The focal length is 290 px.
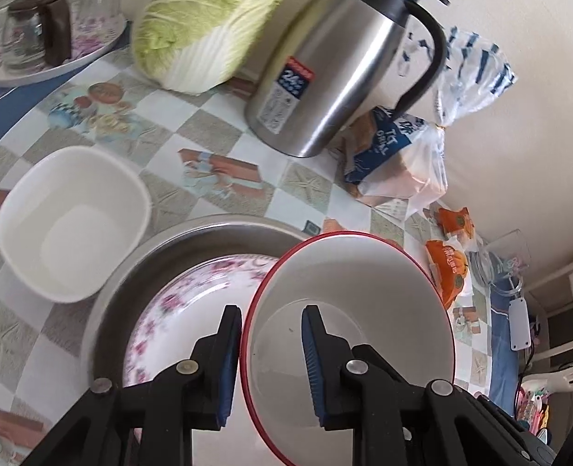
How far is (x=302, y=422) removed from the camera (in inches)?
5.02

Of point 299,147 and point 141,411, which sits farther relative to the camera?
point 299,147

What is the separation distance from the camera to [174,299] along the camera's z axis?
0.169 meters

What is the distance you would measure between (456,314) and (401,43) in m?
0.391

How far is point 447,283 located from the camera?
0.359m

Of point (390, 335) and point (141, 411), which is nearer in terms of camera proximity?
point (141, 411)

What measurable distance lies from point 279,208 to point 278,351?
0.184 m

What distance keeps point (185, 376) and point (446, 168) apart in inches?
20.87

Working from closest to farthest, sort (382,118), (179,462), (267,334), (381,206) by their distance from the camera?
1. (179,462)
2. (267,334)
3. (382,118)
4. (381,206)

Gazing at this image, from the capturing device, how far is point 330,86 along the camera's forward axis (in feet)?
0.886

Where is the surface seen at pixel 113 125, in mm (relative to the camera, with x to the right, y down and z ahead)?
(-189, -121, 256)

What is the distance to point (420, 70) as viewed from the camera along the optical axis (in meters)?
0.255

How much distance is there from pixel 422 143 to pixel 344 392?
30.4 cm

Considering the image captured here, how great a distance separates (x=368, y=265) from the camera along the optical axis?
0.493 feet

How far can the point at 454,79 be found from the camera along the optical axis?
0.237 m

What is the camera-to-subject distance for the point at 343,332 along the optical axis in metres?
0.164

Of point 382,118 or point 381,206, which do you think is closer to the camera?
point 382,118

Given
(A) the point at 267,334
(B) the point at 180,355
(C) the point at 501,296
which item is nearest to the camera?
(A) the point at 267,334

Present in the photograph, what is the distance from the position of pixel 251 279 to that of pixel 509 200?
55.2 cm

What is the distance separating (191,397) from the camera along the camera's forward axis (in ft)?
0.225

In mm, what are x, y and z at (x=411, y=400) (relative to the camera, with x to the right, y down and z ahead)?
(39, 50, 69)

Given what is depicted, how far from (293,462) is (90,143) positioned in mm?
314

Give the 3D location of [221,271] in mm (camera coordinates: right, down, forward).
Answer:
(-45, 27, 192)
